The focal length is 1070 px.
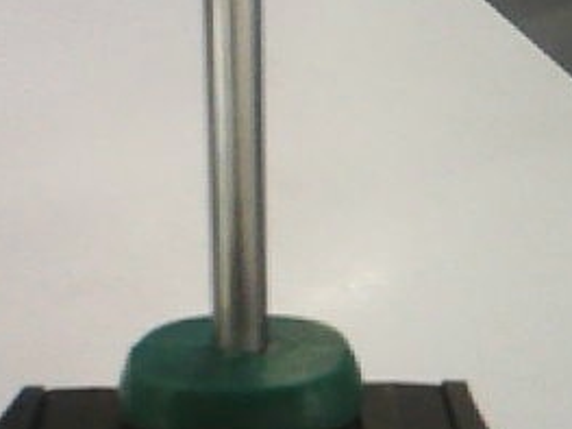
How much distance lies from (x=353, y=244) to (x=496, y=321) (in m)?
0.099

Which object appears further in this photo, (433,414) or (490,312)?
(490,312)

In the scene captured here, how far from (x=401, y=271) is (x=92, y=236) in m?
0.192

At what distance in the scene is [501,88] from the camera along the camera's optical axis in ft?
2.738

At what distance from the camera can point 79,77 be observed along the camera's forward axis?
0.751 metres

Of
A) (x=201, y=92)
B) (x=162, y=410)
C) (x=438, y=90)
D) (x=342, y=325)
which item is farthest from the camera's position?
(x=438, y=90)

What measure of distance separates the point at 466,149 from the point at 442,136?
0.064ft

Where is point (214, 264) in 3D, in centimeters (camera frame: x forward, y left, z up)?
(11.1, 0.7, -0.5)

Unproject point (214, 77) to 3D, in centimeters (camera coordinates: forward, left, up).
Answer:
(10.9, 0.7, 1.4)

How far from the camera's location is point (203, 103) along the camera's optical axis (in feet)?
2.347

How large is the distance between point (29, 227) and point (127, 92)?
0.486 ft

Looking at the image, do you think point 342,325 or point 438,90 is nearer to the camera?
point 342,325

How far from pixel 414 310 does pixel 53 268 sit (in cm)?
21.7

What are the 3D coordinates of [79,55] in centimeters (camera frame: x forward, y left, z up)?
(76.9, 14.9, 11.5)

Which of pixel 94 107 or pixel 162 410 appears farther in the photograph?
pixel 94 107

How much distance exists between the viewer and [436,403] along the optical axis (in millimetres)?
102

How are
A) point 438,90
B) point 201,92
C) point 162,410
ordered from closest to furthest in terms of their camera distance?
1. point 162,410
2. point 201,92
3. point 438,90

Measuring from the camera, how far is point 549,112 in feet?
2.697

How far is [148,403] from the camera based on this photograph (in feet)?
0.311

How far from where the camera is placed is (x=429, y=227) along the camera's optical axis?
2.314 ft

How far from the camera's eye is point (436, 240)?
698 millimetres

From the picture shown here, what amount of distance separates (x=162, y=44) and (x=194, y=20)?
3.2 centimetres

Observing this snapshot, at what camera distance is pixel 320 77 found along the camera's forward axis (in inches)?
31.58
